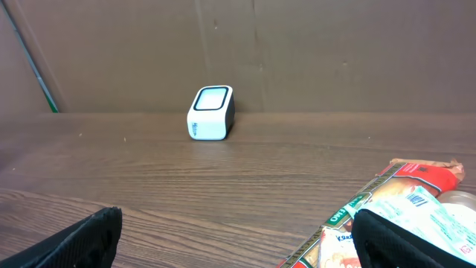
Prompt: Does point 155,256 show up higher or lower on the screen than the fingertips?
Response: Lower.

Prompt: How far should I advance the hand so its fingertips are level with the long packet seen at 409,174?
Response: Roughly 18.2 cm.

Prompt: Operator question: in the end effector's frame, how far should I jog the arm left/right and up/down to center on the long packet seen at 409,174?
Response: Right 21.7 cm and down 10.1 cm.

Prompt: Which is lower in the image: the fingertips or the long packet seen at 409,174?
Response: The fingertips.

